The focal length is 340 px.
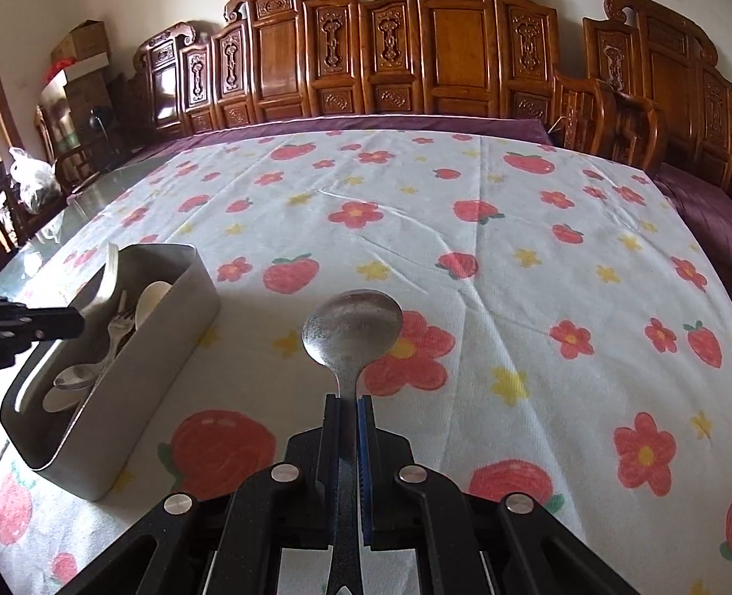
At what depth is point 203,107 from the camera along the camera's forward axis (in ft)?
4.29

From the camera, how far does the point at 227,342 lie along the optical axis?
0.784ft

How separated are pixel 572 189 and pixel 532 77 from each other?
2.749 feet

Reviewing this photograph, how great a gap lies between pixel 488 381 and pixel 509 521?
145 mm

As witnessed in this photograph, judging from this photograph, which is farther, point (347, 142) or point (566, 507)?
point (347, 142)

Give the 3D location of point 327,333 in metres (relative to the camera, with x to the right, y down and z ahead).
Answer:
(-0.016, 0.015, 0.144)

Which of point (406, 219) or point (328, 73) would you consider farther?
point (328, 73)

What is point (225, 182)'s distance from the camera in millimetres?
484

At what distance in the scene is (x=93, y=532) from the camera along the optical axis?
0.13 m

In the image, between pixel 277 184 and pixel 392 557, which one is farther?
pixel 277 184

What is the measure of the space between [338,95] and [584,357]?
125.8 cm

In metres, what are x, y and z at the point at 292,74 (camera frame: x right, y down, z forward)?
(-0.275, -0.896, 1.133)

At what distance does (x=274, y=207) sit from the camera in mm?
388

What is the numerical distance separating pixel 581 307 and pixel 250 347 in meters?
0.25

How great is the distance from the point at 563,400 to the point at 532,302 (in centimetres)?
8.4

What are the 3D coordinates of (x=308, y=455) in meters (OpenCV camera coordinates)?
(-0.016, 0.043, 0.086)

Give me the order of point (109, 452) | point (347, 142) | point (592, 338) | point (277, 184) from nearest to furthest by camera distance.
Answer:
point (109, 452) < point (592, 338) < point (277, 184) < point (347, 142)

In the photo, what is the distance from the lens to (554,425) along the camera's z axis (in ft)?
0.55

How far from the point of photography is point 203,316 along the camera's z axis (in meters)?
0.24

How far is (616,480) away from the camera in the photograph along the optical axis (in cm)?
13.4

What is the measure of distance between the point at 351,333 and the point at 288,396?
86 millimetres

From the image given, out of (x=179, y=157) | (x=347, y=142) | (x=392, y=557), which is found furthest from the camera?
(x=179, y=157)

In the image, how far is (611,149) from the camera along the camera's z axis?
0.51m
